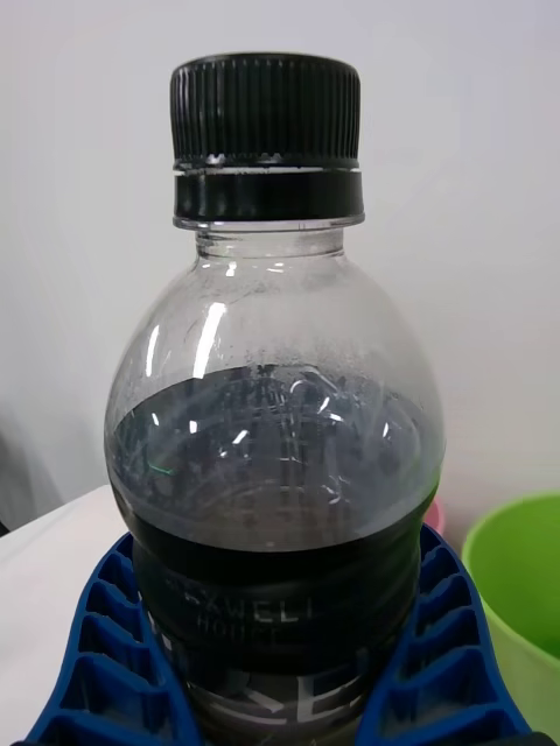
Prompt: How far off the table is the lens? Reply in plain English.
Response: The camera is at 41.7 centimeters.

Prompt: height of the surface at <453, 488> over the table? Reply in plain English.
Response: Its height is 17.5 centimeters.

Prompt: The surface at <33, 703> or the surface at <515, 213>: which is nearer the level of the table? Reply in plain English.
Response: It's the surface at <33, 703>.

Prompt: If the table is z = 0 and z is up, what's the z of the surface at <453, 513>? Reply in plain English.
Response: It's 14.8 centimeters up.

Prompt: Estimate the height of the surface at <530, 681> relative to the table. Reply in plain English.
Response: Its height is 19.0 centimeters.

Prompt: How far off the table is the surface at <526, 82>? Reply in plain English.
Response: Its height is 48.9 centimeters.

